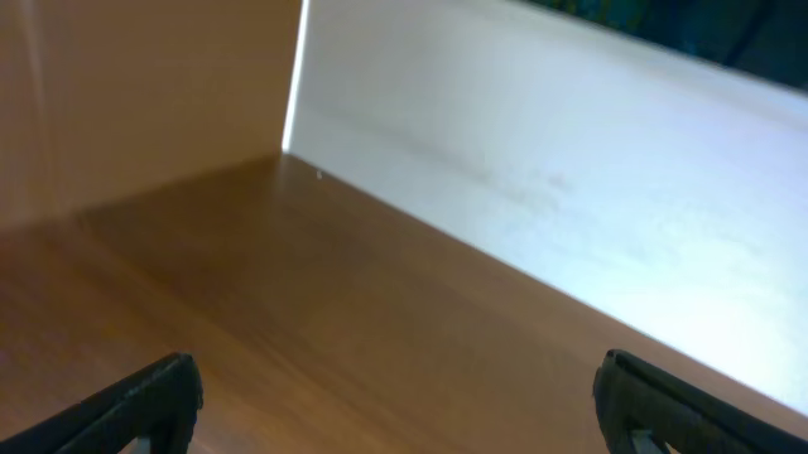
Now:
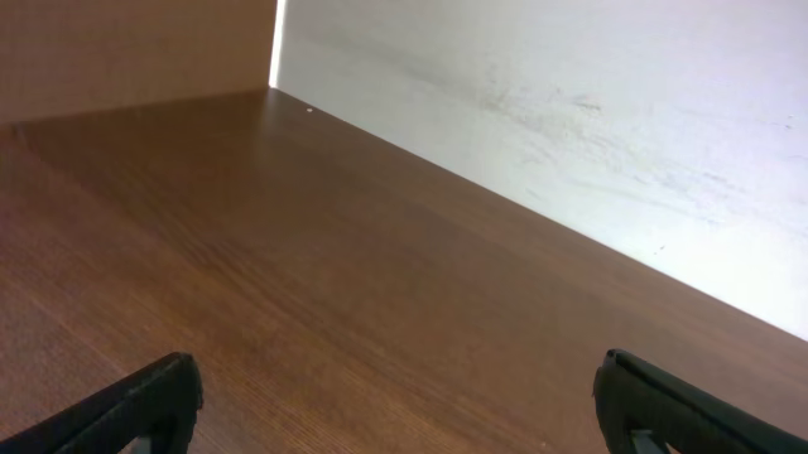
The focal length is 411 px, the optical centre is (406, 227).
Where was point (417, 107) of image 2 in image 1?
[416, 177]
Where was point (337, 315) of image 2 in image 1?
[357, 387]
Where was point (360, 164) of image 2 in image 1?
[367, 232]
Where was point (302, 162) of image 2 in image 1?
[317, 233]
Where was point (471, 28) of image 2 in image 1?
[464, 115]
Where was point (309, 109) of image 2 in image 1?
[319, 174]
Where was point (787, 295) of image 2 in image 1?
[732, 350]
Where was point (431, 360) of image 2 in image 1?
[433, 424]
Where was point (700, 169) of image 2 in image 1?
[658, 243]
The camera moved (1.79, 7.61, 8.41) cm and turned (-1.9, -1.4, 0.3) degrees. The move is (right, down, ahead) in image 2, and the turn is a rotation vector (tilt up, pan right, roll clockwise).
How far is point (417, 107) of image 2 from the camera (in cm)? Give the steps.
In image 1: (416, 177)
Lens distortion: small
Without the rotation = (416, 177) rotated by (1.9, 1.4, -0.3) degrees = (426, 163)
Shift in y = 163 − 107 = 56 px
Pixels from centre = 163 − 227 = -64 px
Depth = (focal length × move down − pixels from centre × move ahead) ÷ shift = (411 × 7.61 − (-64) × 8.41) ÷ 56 = (3127.71 − (-538.24)) ÷ 56 = 3665.95 ÷ 56 = 65.5 cm
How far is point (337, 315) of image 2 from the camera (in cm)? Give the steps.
In image 1: (357, 387)
Lens distortion: small
Without the rotation = (357, 387) rotated by (1.9, 1.4, -0.3) degrees = (368, 371)
Shift in y = 371 − 315 = 56 px
Pixels from centre = 371 − 227 = 144 px
Depth = (focal length × move down − pixels from centre × move ahead) ÷ shift = (411 × 7.61 − 144 × 8.41) ÷ 56 = (3127.71 − 1211.04) ÷ 56 = 1916.67 ÷ 56 = 34.2 cm
